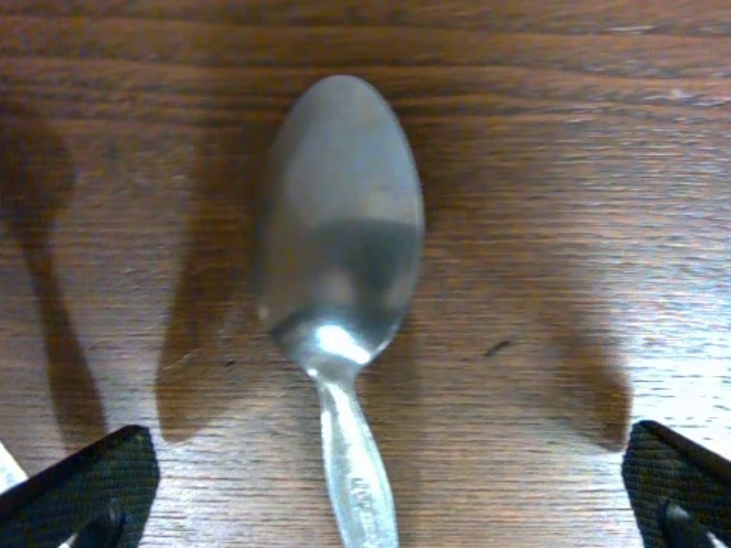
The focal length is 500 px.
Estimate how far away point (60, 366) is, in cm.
9.7
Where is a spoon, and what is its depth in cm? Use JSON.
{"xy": [340, 226], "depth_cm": 7.4}
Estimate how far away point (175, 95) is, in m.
0.079
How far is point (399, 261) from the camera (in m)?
0.076
